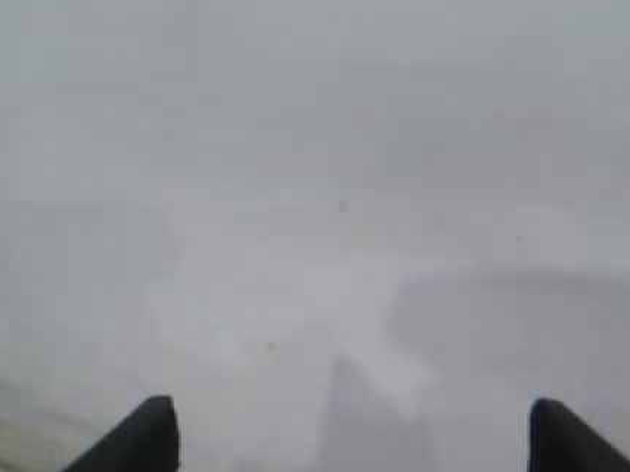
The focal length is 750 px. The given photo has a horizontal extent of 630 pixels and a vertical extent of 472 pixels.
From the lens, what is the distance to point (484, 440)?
0.216 meters

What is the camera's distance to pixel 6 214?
0.282 meters

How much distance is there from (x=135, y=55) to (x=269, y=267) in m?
0.098

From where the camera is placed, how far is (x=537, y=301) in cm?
22.1

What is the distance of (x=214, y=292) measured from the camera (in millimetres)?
251

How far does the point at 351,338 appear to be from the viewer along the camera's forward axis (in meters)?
0.235

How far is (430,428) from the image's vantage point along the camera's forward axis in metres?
0.221

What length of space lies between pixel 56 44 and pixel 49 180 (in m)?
0.054

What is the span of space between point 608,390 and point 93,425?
0.532 ft

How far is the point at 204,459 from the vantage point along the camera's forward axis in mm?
239

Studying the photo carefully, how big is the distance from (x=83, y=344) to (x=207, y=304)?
1.81 inches

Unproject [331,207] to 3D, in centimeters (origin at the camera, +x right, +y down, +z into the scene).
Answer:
(0.5, -0.9, 24.7)

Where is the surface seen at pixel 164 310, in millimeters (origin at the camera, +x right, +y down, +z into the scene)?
(-50, 25, 255)

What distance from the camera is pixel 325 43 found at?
0.262 metres

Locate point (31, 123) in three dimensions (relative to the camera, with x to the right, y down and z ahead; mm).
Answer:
(-104, -42, 289)

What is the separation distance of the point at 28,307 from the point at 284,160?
103 mm

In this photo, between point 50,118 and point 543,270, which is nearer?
point 543,270

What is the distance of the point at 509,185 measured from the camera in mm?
232

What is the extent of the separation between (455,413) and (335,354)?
41 mm
